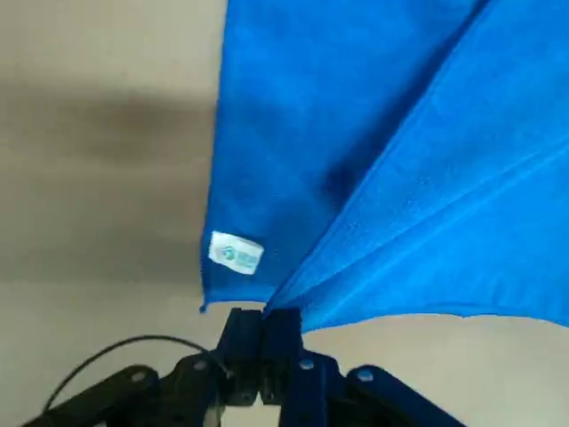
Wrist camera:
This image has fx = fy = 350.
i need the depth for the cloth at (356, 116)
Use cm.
Its depth is about 20.3 centimetres.

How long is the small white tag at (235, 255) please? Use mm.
It measures roughly 35 millimetres.

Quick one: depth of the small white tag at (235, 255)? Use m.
I'd estimate 0.225 metres.

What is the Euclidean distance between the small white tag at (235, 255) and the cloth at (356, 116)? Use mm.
Around 115 millimetres, point to point.

